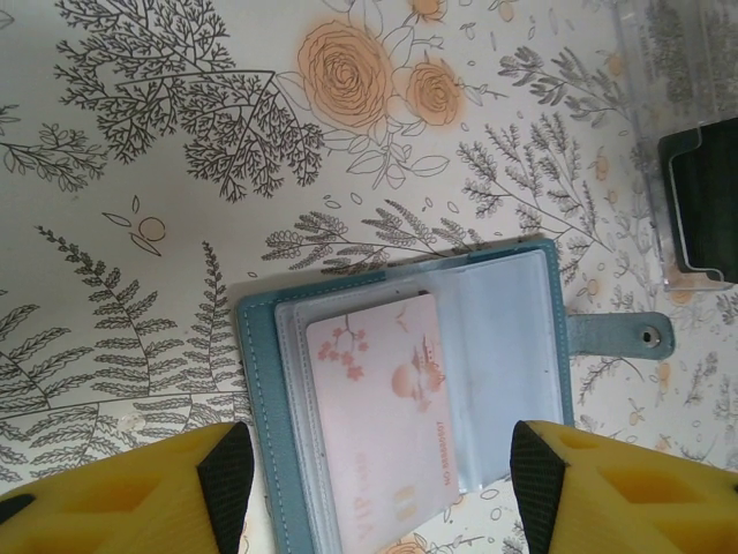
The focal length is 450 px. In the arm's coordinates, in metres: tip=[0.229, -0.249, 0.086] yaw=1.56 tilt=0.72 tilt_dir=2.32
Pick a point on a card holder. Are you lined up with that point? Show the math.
Card holder: at (260, 382)
Spot straight below the gripper: (277, 388)
Gap right in the picture ≈ -0.005 m
Gap up in the picture ≈ 0.002 m
Picture right, in the arm's axes = (cos(yaw), sin(yaw)) = (cos(1.56), sin(1.56)) = (0.011, 1.000)
Picture up, in the arm's axes = (-sin(yaw), cos(yaw)) = (-1.000, 0.011)
Move = gap right · picture right + gap up · picture up = -0.005 · (0.011, 1.000) + 0.002 · (-1.000, 0.011) = (-0.002, -0.005) m
New position = tip + move = (0.229, -0.249) + (-0.002, -0.005) = (0.227, -0.254) m
Distance to move = √((-0.002)² + (-0.005)²) = 0.005 m
Lined up (within 0.02 m)? 0.005 < 0.02, so yes
